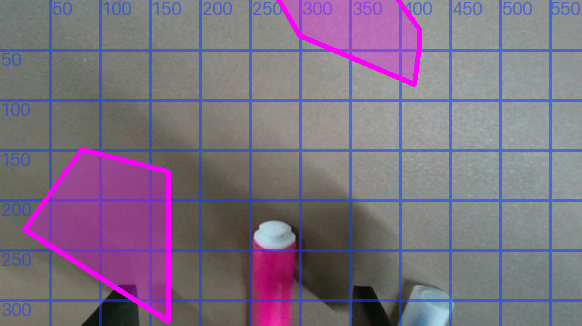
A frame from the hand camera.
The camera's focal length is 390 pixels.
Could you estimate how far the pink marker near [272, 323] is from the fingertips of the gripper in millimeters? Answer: The gap is 20 mm.
